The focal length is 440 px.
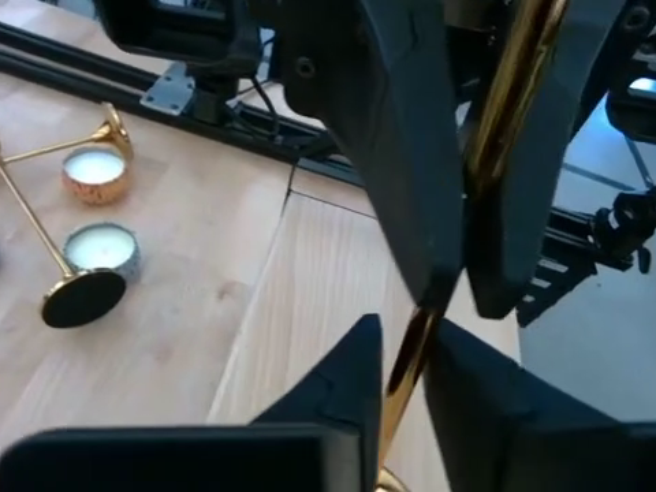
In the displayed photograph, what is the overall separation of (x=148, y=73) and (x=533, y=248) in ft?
2.194

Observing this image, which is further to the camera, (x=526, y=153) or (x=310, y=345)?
(x=310, y=345)

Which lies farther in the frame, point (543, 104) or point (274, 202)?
point (274, 202)

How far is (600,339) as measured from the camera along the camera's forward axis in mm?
1707

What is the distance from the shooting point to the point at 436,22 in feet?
0.252

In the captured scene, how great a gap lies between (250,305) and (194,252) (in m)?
0.216

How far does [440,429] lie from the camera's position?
0.087 metres

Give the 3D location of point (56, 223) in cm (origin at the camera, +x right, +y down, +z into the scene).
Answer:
(-27.3, -2.3, 46.1)

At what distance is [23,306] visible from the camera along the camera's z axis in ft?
1.310

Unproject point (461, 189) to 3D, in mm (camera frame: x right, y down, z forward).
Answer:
(21, -9, 67)

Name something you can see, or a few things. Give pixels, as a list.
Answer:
- stem (409, 340)

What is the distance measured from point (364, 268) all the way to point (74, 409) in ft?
0.835

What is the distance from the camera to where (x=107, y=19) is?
0.118m

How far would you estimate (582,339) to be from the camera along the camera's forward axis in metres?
1.682

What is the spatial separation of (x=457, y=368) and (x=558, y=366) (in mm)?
1763

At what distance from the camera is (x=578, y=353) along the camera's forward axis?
163.3 centimetres

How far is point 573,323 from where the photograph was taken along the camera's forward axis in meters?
1.724

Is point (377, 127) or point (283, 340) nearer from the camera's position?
point (377, 127)
